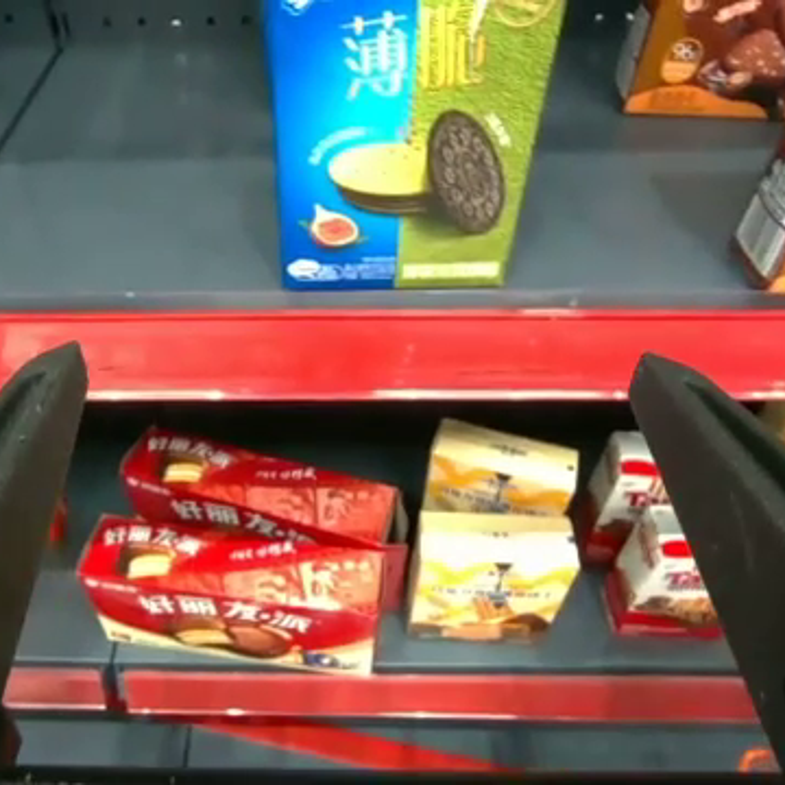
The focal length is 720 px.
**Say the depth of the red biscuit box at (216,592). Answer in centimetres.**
54.1

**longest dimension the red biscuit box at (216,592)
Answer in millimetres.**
232

